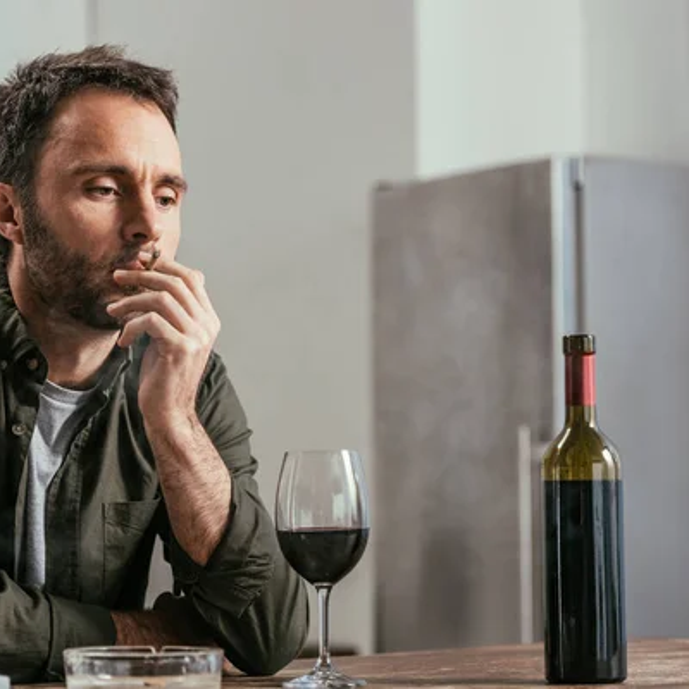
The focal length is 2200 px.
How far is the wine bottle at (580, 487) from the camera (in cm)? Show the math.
Endpoints: (582, 333), (587, 683)
Actual size ≈ 30.6 cm
Apparent size = sqrt((587 - 582)^2 + (683 - 333)^2) = 350 px
Distance from the camera = focal length * actual size / apparent size = 2200 * 30.6 / 350 = 192.3 cm
